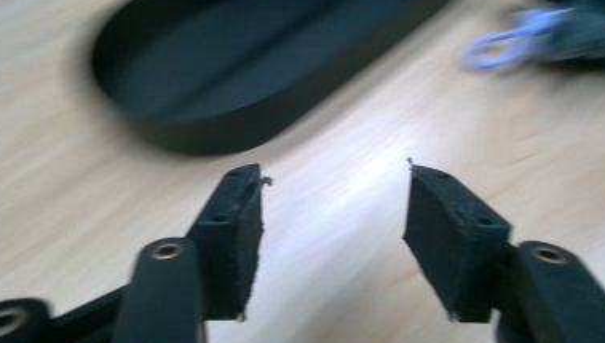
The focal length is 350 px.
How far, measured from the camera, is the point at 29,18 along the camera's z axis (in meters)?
0.30

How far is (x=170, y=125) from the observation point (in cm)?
17.1

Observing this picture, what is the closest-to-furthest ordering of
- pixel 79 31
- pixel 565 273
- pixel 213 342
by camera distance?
pixel 565 273, pixel 213 342, pixel 79 31

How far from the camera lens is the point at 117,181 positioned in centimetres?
18.6

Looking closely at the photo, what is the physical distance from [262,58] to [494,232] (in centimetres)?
19.2

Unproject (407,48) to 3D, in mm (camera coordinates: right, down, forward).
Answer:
(67, -79, 222)

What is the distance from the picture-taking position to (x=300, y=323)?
5.34 inches

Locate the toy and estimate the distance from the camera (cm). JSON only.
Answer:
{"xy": [583, 18], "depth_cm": 17.2}

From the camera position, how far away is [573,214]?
0.488 ft

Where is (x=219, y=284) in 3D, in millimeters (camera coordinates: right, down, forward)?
(-18, 25, 75)

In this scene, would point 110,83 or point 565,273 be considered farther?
point 110,83

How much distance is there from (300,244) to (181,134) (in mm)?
83

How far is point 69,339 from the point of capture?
61 millimetres

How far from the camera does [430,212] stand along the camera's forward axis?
87 millimetres

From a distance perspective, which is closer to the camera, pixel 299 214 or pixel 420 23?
pixel 299 214

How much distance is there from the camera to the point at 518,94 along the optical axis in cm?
19.0

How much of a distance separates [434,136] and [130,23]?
209mm

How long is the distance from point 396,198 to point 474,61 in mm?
110
